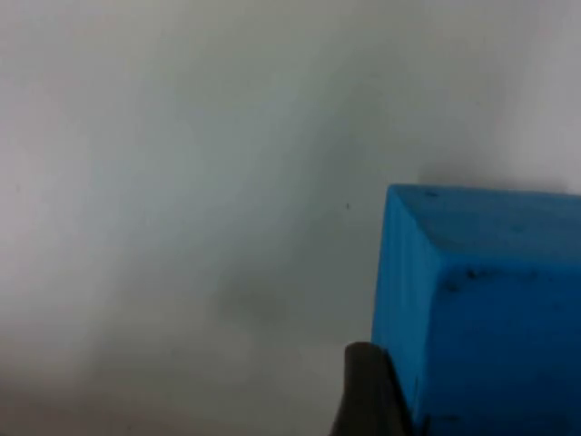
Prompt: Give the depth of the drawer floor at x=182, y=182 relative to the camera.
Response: Approx. 15.5 cm.

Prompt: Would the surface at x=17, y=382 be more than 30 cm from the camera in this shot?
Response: No.

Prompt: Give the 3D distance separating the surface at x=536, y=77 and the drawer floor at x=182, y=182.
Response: Approx. 10.3 cm.

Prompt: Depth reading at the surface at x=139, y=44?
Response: Approx. 15.7 cm.

